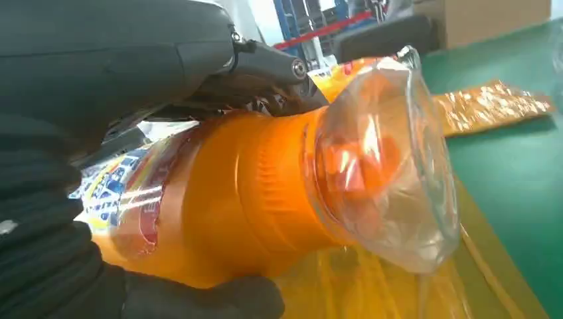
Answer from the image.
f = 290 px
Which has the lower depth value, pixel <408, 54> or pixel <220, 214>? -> pixel <220, 214>
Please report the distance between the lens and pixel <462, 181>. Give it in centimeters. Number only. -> 22.2
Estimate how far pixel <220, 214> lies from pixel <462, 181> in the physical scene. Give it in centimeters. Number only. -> 19.7
